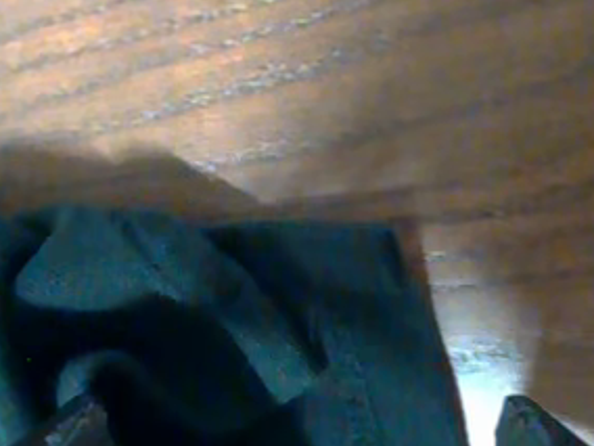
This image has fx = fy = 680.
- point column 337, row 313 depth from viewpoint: 10.8cm
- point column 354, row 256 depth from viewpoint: 10.8cm
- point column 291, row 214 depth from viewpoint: 11.5cm
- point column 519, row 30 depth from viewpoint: 9.7cm
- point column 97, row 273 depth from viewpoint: 11.3cm
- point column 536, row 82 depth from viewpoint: 9.7cm
